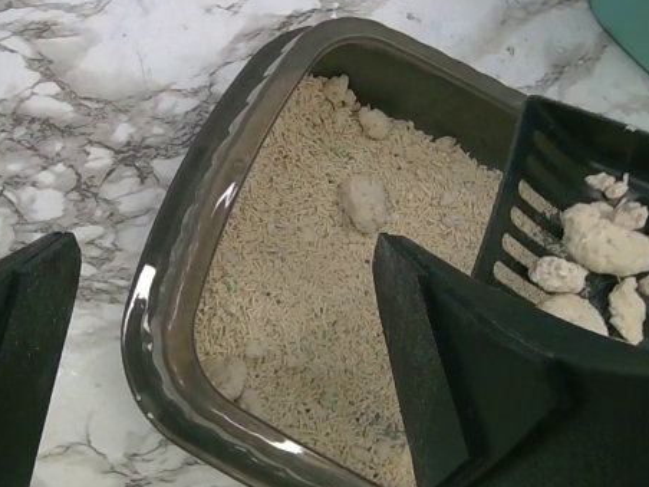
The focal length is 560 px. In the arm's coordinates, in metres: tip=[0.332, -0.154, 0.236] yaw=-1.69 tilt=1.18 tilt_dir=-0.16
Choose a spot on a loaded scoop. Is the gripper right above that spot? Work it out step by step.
Loaded scoop: pixel (612, 242)
Where the gripper would land: (204, 305)
Error right in the picture: about 0.154 m
Error up in the picture: about 0.013 m
Picture right, in the arm's axes = (cos(yaw), sin(yaw)) = (cos(-1.69), sin(-1.69)) = (-0.119, -0.993)
Picture up, in the arm's axes = (-sin(yaw), cos(yaw)) = (0.993, -0.119)
Move = error right * picture right + error up * picture up = 0.154 * (-0.119, -0.993) + 0.013 * (0.993, -0.119) = (-0.005, -0.154) m
Goal = tip + move = (0.332, -0.154) + (-0.005, -0.154) = (0.327, -0.308) m
Length of the move = sqrt((-0.005)^2 + (-0.154)^2) = 0.154 m
Lined up (within 0.02 m)? 0.154 >= 0.02, so no
